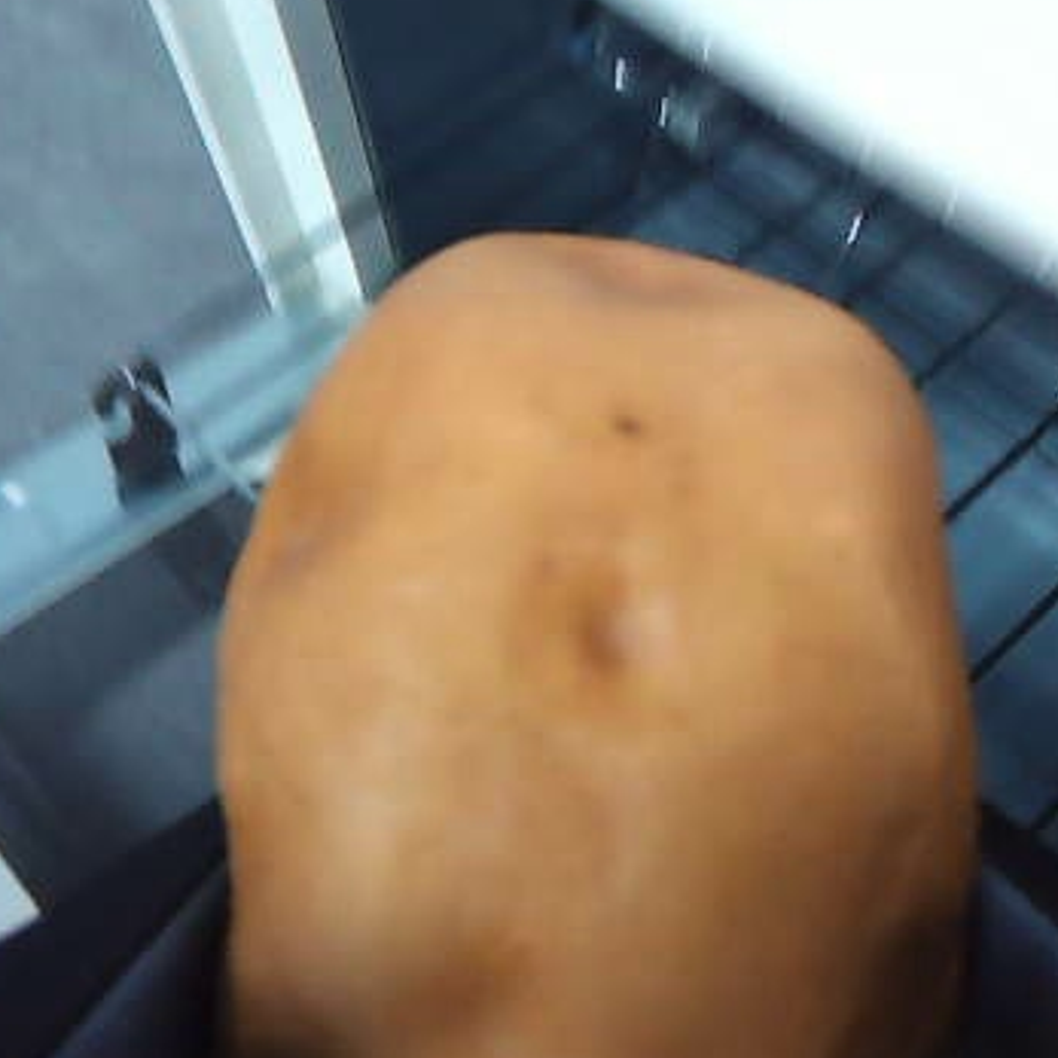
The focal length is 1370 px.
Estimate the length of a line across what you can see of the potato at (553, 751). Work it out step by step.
Physical size: about 5.3 cm
Edge pixels: (218, 751), (974, 751)
Size in the image = 974 - 218 = 756 px
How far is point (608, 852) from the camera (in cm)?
8.1
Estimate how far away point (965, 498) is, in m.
0.297
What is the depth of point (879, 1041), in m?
0.092
